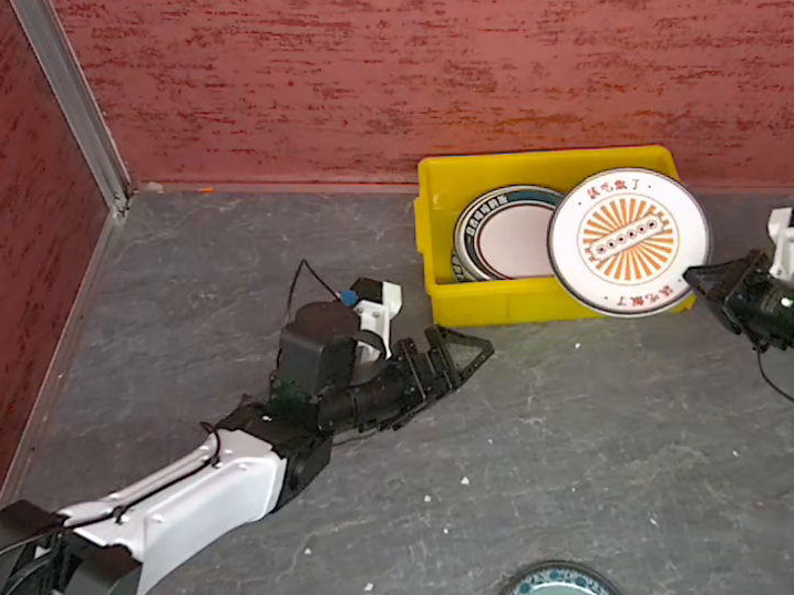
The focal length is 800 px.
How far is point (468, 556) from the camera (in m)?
0.88
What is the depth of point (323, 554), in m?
0.88
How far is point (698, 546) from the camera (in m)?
0.89
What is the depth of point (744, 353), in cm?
106.9
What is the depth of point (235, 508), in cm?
59.0
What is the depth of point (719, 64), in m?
1.11
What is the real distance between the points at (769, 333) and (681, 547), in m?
0.29
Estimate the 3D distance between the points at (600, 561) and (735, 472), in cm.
20.7
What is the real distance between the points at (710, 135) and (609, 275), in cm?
42.4
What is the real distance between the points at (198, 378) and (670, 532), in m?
0.61
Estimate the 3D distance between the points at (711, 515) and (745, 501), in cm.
4.4
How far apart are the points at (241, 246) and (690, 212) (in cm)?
64.7
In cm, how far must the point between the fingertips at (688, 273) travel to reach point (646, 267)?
4.7
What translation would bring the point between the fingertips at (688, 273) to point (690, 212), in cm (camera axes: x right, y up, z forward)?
1.1, 6.9, 3.2
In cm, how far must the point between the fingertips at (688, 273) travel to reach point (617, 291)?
7.9
